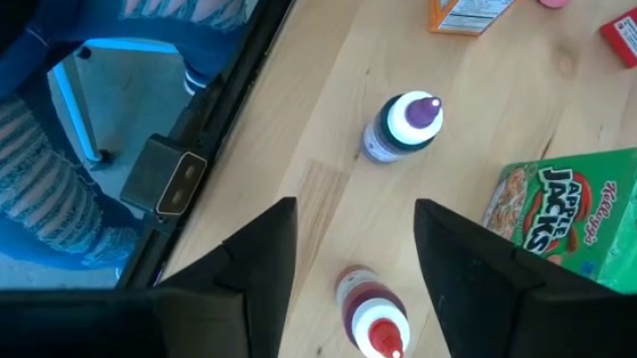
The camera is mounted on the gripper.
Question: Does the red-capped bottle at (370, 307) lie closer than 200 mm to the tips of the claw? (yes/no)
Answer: Yes.

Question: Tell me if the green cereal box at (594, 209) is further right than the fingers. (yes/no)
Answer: Yes.

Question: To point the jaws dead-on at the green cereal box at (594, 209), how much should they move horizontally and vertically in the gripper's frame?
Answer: Right by 127 mm and down by 38 mm.

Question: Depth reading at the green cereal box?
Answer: 188 mm.

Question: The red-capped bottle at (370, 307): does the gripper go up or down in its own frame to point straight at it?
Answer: Down.

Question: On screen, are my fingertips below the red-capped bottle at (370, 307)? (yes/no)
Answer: No.

